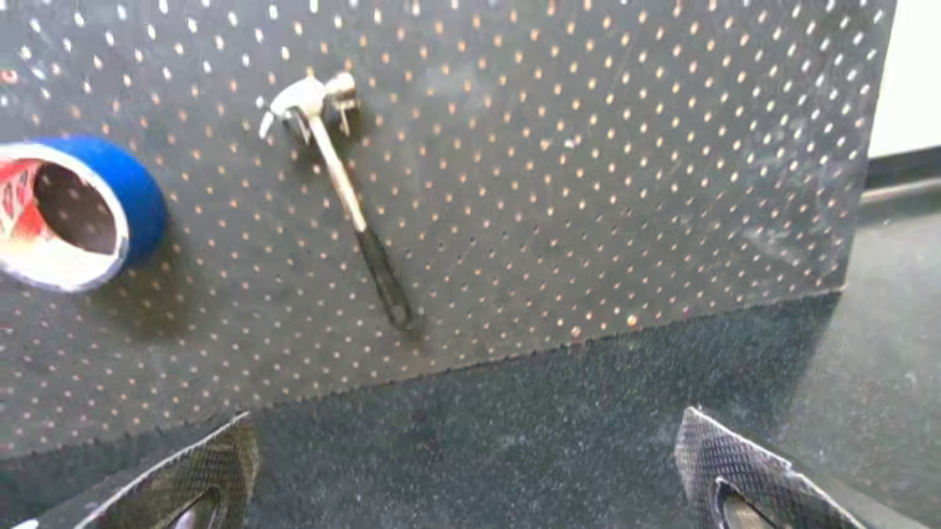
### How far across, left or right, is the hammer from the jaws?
left 4.4 inches

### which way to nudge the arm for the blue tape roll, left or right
left

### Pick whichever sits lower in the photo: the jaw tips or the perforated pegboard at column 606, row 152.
the jaw tips

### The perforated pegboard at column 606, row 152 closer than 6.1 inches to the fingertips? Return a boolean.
false

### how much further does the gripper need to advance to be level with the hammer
10.5 inches

